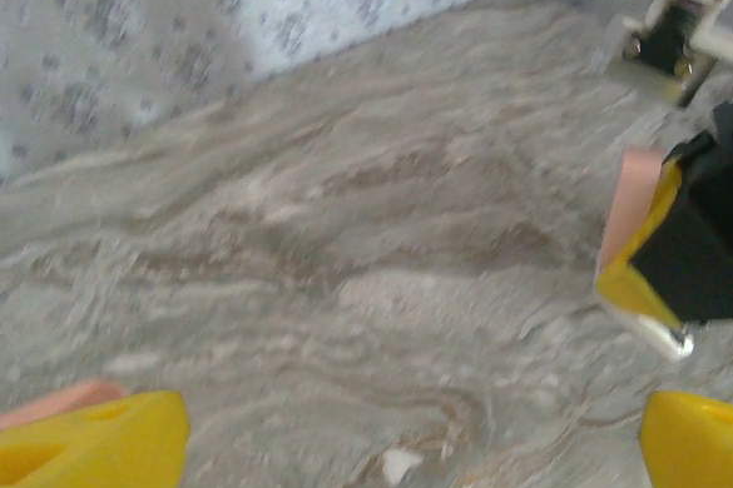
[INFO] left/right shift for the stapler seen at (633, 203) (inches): 3.7 to the right
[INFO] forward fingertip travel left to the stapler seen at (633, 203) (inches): 5.1
